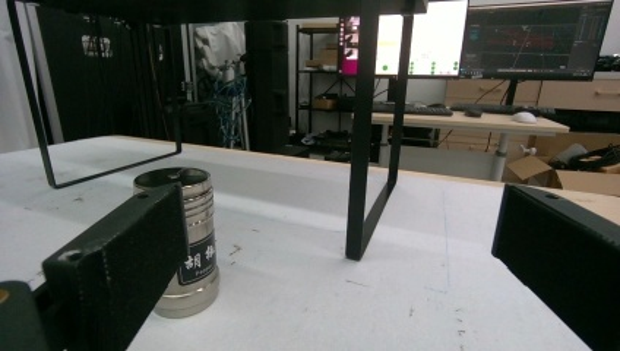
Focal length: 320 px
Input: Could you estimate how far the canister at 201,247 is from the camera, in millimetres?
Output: Roughly 176mm
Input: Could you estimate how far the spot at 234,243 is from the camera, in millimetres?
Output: Roughly 263mm
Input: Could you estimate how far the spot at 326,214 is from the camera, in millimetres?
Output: Roughly 320mm
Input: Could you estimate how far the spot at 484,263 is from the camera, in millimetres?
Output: Roughly 241mm
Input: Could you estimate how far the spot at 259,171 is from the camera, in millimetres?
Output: Roughly 447mm
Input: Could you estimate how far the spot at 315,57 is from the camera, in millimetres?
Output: Roughly 3370mm
